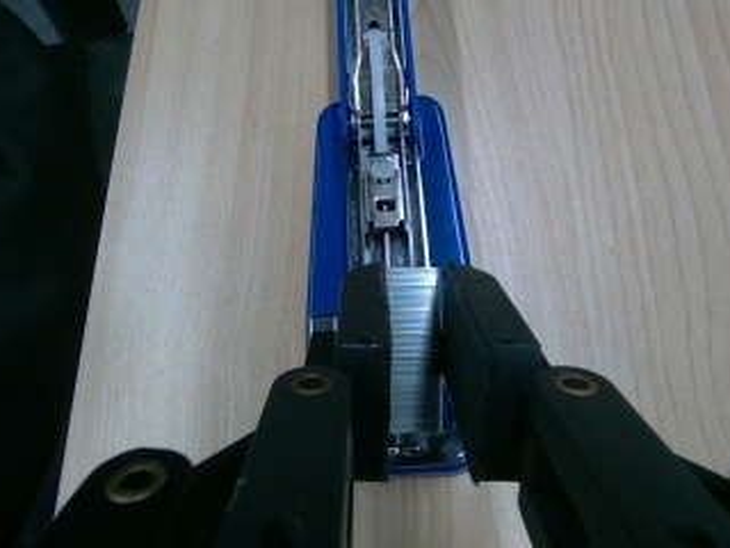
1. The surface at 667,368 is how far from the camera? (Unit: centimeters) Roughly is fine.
16 cm
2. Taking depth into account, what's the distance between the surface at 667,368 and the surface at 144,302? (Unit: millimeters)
181 mm
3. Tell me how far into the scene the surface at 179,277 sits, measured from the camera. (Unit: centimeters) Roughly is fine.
18 cm
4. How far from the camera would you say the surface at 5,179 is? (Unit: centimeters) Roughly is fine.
22 cm
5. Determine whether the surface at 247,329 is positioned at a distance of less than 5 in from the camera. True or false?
false
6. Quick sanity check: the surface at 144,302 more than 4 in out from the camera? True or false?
true
